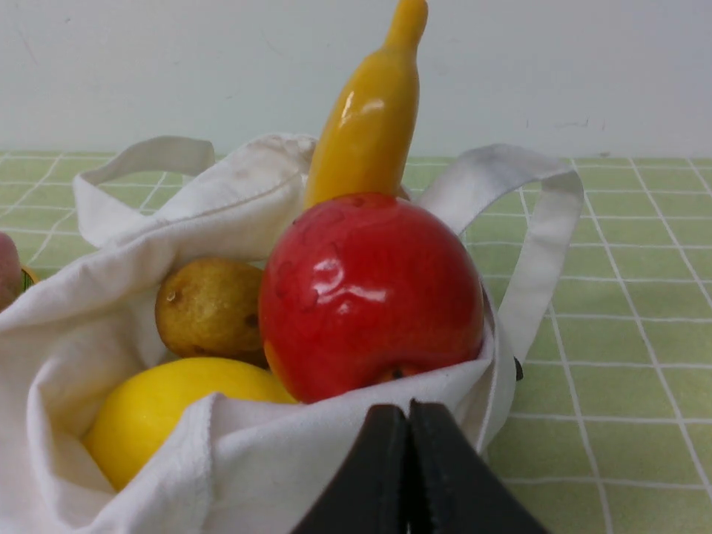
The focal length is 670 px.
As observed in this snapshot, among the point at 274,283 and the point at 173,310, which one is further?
the point at 173,310

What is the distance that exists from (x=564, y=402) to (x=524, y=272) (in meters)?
0.074

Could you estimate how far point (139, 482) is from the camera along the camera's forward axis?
0.559 feet

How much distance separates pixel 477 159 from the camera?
0.282 meters

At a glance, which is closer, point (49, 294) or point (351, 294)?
point (351, 294)

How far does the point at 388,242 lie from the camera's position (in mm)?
218

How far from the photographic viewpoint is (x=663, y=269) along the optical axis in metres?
0.433

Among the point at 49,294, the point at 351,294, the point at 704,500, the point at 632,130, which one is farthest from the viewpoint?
the point at 632,130

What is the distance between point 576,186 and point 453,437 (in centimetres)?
25.9

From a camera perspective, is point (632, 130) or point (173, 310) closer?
point (173, 310)

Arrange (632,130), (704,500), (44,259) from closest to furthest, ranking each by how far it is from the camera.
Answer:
(704,500), (44,259), (632,130)

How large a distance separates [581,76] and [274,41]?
246 mm

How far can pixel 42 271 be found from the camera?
450 mm

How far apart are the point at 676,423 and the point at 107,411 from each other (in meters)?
0.260

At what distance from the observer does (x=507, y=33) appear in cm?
52.1

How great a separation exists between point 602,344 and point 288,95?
331 millimetres

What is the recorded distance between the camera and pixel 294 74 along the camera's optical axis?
554mm

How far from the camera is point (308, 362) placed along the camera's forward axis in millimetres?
221

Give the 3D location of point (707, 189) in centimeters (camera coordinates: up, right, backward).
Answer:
(6.1, 27.8, -52.4)

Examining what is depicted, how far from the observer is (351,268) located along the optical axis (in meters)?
0.214

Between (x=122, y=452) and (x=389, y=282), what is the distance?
12.2 centimetres

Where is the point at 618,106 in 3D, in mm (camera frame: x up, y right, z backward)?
(132, 216, -549)

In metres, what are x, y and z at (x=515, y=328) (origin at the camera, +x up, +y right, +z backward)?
(-0.034, 0.087, -0.362)
